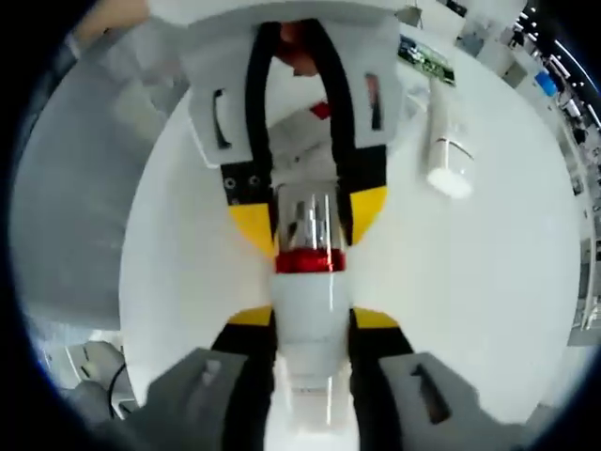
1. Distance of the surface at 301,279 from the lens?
Its depth is about 9.2cm.
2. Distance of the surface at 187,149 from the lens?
Its depth is about 15.0cm.
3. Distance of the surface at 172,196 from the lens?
Its depth is about 14.0cm.
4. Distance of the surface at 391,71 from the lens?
Its depth is about 6.1cm.
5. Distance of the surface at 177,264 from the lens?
Its depth is about 12.7cm.
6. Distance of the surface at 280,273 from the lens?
Its depth is about 9.8cm.
